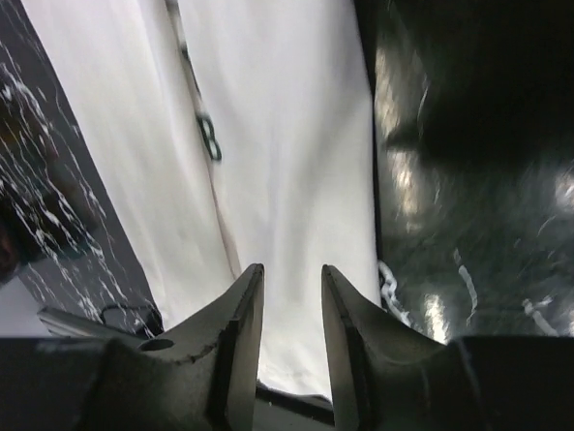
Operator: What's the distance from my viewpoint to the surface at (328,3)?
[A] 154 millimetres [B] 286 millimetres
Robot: A
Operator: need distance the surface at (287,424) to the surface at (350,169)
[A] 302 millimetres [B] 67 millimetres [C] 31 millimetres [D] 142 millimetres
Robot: A
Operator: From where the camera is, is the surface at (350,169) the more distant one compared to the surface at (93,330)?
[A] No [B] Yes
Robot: A
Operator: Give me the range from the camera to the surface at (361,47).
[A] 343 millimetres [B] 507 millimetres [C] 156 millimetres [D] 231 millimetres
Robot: C
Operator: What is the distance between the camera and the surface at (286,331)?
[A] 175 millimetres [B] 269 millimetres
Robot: B
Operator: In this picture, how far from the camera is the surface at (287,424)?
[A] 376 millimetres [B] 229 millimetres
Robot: A
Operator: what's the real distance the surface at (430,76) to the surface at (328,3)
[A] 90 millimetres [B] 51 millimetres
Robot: B
